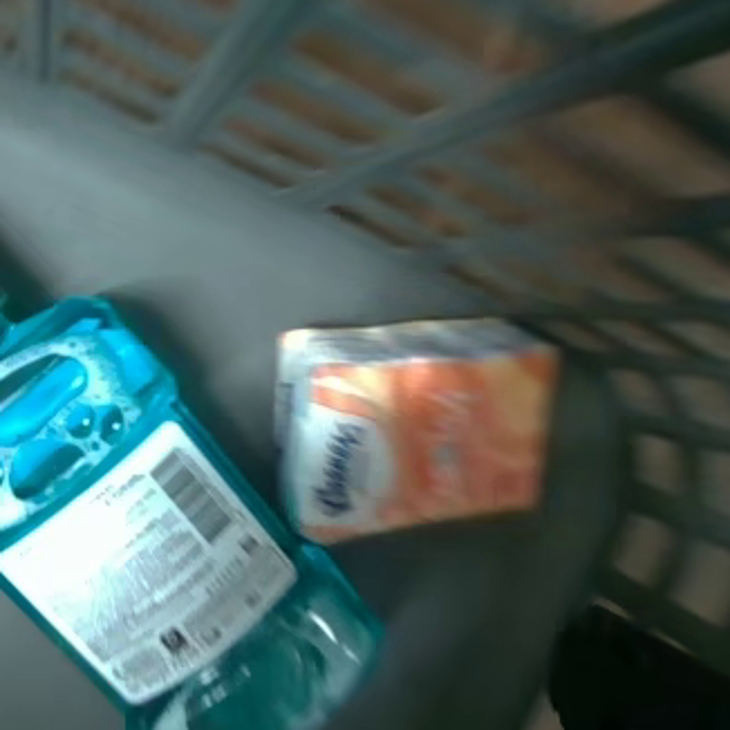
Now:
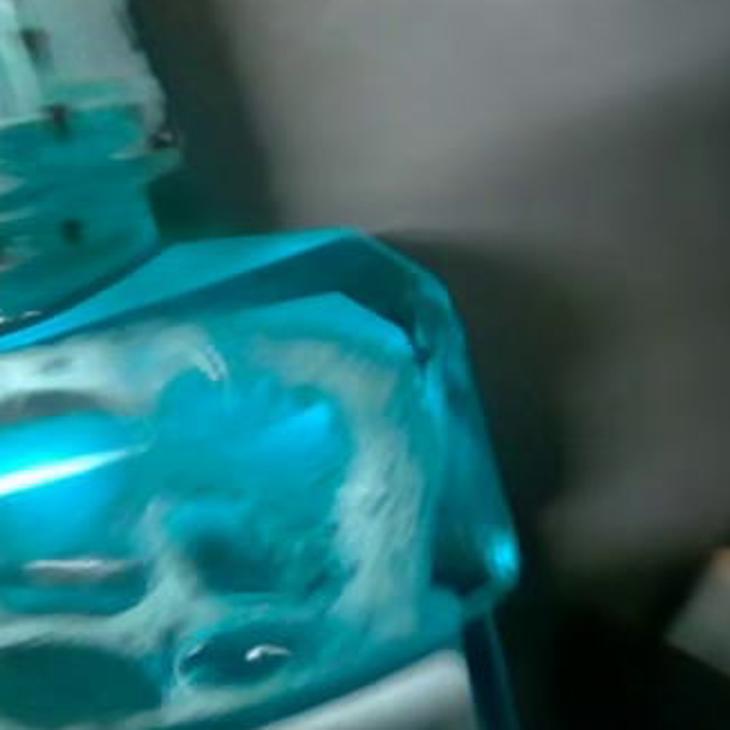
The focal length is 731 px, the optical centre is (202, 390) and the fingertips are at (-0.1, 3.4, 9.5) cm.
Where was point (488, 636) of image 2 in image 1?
[181, 410]
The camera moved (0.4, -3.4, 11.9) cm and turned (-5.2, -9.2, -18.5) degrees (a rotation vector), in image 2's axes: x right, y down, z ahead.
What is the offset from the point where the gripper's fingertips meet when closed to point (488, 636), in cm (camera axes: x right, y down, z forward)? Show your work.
In image 1: (181, 410)
Lens distortion: small
Without the rotation = (181, 410) rotated by (5.2, 9.2, 18.5) degrees = (302, 356)
Disparity in y = 356 - 636 = -280 px
Pixels from centre = 356 - 390 = -34 px
Depth = (focal length * move down - pixels from centre * move ahead) / disparity = (731 * (-3.4) - (-34) * 11.9) / (-280) = (-2485.4 - (-404.6)) / (-280) = -2080.8 / (-280) = 7.4 cm
Right of the camera = (x - centre x) * depth / focal length = (488 - 202) * 7.4 / 731 = 2.9 cm
Down from the camera = (y - centre y) * depth / focal length = (636 - 390) * 7.4 / 731 = 2.5 cm
From the fingertips = (right, down, depth) - fingertips = (2.9, 2.5, 7.4) - (-0.1, 3.4, 9.5) = (3.0, -0.9, -2.1) cm
Between the fingers? maybe
